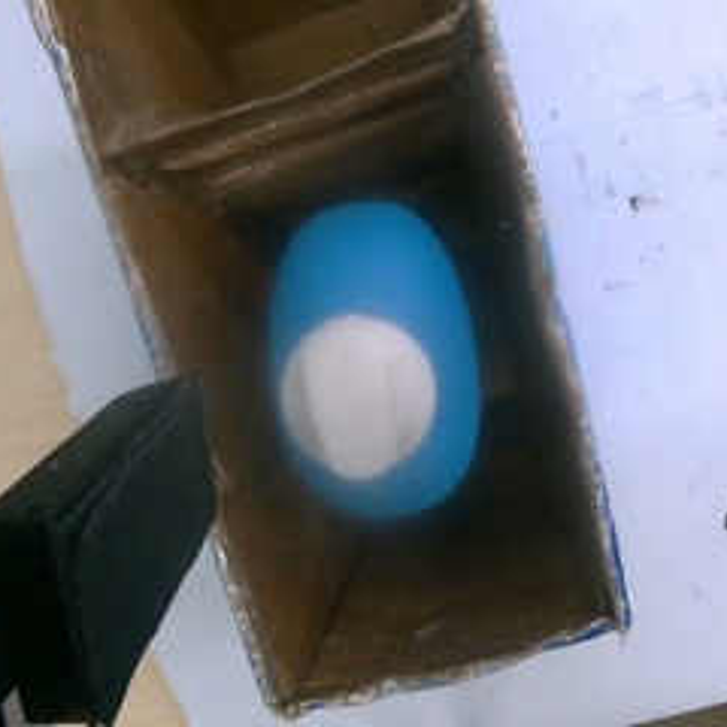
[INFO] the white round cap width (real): 3.2 cm
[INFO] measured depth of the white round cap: 12.9 cm
